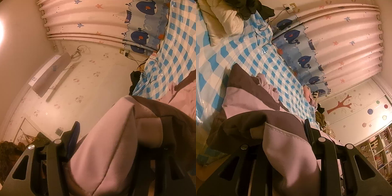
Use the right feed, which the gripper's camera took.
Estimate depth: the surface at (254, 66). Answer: The surface at (254, 66) sits about 59 cm away.
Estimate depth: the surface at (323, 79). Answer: The surface at (323, 79) sits about 168 cm away.
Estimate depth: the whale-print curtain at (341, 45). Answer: The whale-print curtain at (341, 45) sits about 117 cm away.
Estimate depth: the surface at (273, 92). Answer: The surface at (273, 92) sits about 59 cm away.
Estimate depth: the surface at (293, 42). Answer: The surface at (293, 42) sits about 110 cm away.
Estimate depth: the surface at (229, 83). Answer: The surface at (229, 83) sits about 26 cm away.
